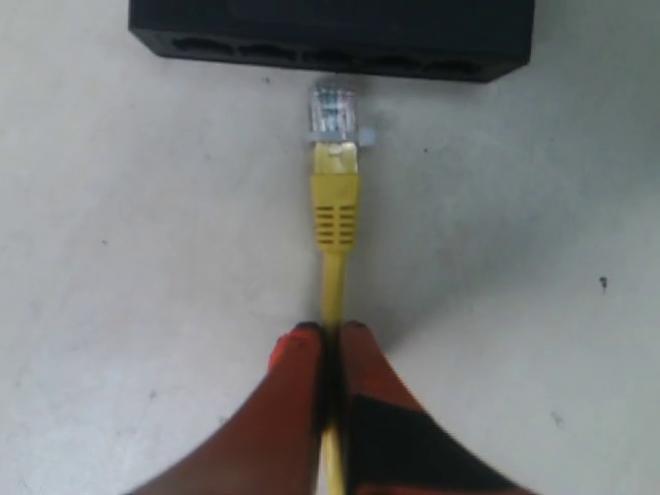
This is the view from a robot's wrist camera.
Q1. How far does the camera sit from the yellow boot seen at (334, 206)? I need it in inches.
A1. 4.7

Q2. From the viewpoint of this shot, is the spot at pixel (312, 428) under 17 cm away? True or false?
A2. True

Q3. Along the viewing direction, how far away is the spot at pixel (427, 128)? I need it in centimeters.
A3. 13.5

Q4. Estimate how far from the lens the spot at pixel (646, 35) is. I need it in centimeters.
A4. 13.8

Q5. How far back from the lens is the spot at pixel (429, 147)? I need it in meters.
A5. 0.135

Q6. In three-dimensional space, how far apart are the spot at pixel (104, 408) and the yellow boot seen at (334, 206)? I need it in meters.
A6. 0.080

